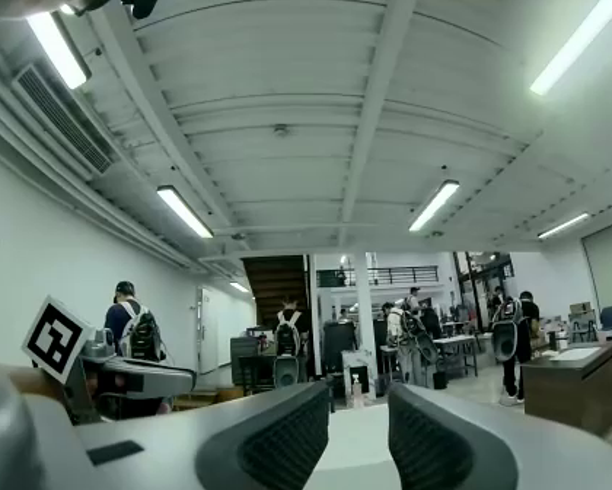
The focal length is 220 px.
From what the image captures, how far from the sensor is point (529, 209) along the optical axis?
2.639 meters

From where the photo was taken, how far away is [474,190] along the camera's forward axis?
8.214 feet

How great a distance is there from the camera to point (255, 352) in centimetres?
352.3

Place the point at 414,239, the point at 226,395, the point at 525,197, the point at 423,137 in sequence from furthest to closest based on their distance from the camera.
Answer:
the point at 414,239, the point at 226,395, the point at 525,197, the point at 423,137

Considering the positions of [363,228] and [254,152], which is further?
[363,228]

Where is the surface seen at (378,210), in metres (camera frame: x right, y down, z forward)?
(1.081, -0.547, 3.252)

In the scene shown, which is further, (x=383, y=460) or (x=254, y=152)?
(x=254, y=152)

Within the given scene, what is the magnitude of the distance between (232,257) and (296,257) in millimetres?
1260

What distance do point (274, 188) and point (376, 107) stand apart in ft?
5.281

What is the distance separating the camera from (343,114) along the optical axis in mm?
1779

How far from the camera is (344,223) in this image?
123.70 inches

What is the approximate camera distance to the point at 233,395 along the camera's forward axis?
10.440 ft

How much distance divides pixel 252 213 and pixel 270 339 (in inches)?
93.92

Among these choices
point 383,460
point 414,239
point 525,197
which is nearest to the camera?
point 383,460

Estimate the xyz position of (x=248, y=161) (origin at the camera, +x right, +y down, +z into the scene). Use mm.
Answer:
(-621, -882, 2353)

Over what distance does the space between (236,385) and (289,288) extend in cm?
223.9

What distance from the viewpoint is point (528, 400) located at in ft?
2.465

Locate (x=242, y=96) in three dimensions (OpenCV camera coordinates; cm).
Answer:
(-53.7, -116.0, 164.5)

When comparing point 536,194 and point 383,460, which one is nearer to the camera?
point 383,460

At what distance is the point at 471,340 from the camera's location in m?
2.905

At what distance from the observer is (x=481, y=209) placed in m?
2.869

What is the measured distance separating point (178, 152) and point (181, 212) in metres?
0.755

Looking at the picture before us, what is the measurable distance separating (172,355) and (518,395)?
545.2 centimetres
